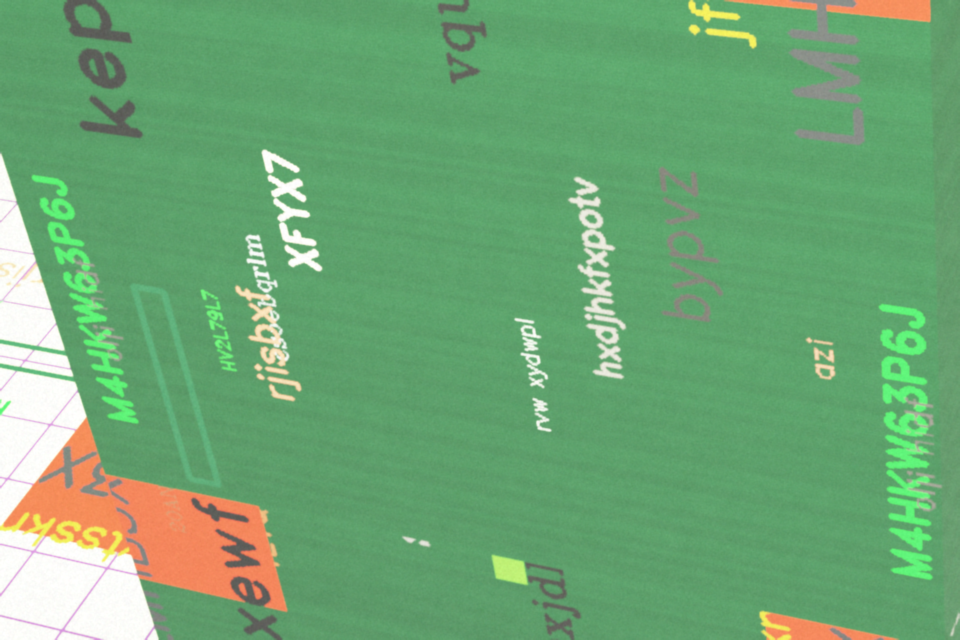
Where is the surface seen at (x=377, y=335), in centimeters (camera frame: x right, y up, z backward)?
(-2.0, -0.3, -46.8)

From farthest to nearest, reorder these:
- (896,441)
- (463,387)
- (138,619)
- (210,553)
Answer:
(138,619) > (210,553) > (463,387) > (896,441)

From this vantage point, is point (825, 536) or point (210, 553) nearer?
point (825, 536)

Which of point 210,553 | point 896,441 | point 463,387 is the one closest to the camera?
point 896,441

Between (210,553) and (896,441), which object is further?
(210,553)

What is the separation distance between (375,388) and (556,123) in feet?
0.286

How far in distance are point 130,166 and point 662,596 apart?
0.453 feet

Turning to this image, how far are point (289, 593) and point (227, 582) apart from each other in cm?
1.6

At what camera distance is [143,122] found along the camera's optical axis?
17.98 inches

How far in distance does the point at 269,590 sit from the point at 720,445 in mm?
134

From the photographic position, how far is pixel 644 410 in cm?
45.1

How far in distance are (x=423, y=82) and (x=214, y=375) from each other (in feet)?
0.339

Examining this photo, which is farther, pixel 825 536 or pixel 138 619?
pixel 138 619

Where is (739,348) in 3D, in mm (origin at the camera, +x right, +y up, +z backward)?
(47, -5, -431)

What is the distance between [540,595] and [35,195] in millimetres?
134

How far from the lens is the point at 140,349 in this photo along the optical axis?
0.501m

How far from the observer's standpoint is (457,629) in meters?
0.518

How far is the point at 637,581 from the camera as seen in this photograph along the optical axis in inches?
19.03

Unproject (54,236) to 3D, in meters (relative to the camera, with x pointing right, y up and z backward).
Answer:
(-0.088, 0.017, -0.489)

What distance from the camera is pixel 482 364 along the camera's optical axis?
1.513 ft

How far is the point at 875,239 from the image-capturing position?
1.319 ft

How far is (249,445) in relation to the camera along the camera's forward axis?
0.507 m

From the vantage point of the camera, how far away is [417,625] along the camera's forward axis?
0.523m
